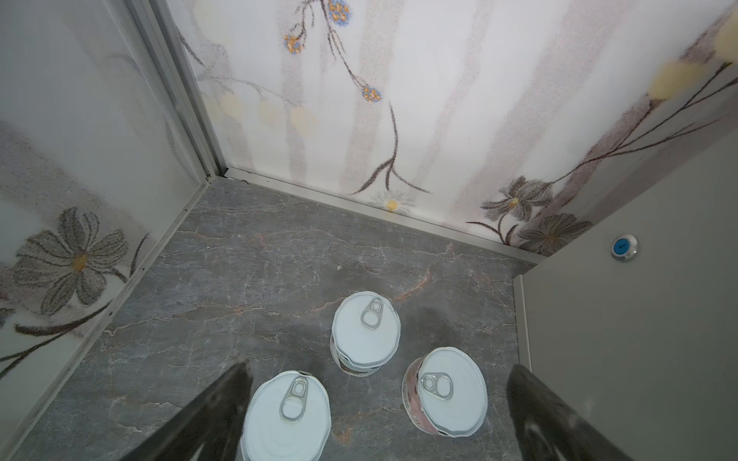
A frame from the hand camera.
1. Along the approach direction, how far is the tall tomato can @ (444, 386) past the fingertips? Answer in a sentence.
Moving straight along its axis, the tool tip reaches the level of the tall tomato can @ (444, 386) after 10.4 cm.
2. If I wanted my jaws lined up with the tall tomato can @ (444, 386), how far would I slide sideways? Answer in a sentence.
The lateral shift required before the jaws line up with the tall tomato can @ (444, 386) is 7.0 cm to the right.
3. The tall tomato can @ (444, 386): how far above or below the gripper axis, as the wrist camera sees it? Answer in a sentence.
The up/down offset of the tall tomato can @ (444, 386) from the tool axis, in the gripper's own frame, is 16.5 cm down.
